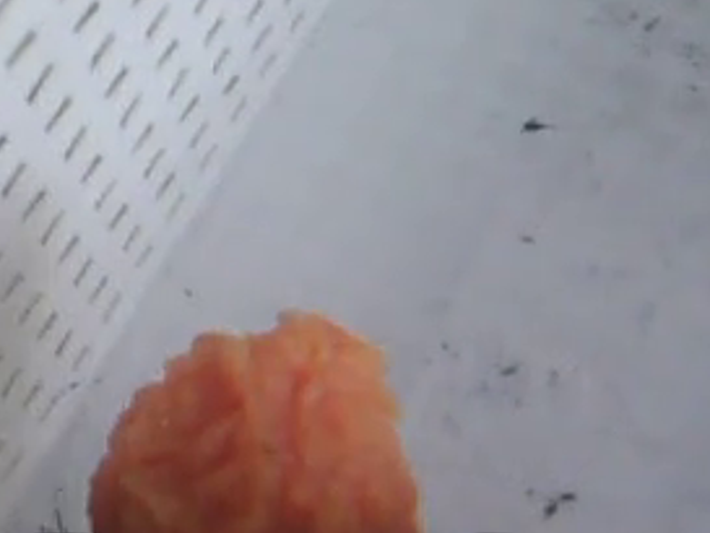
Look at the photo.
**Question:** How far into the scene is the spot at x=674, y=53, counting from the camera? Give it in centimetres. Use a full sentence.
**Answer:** The distance from the camera to the spot at x=674, y=53 comes out to 20.9 centimetres.

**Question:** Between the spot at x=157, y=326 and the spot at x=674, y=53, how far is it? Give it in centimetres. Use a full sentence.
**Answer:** The actual distance between the spot at x=674, y=53 and the spot at x=157, y=326 is close to 9.3 centimetres.

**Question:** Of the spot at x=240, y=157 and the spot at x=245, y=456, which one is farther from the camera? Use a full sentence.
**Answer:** Of the spot at x=245, y=456 and the spot at x=240, y=157, the one with the larger depth is the spot at x=240, y=157.

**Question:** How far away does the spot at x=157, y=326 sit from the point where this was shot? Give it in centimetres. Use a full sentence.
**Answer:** Seen from the camera, the spot at x=157, y=326 lies at a depth of 19.6 centimetres.

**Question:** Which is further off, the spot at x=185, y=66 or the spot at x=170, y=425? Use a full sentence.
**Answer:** Between the spot at x=185, y=66 and the spot at x=170, y=425, the more distant from the lens is the spot at x=185, y=66.

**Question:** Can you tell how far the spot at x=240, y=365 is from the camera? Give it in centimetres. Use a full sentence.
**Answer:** Relative to the camera, the spot at x=240, y=365 sits at a depth of 11.2 centimetres.

